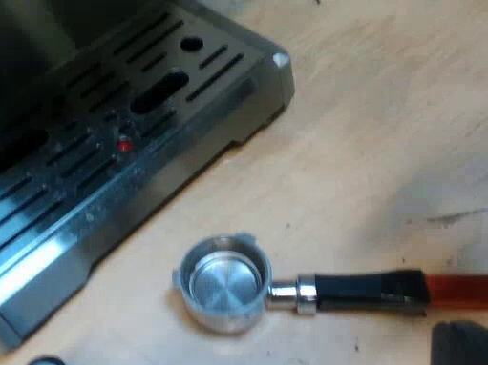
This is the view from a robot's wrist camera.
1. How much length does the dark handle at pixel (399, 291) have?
about 7.0 centimetres
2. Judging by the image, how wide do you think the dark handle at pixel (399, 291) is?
about 2.3 centimetres
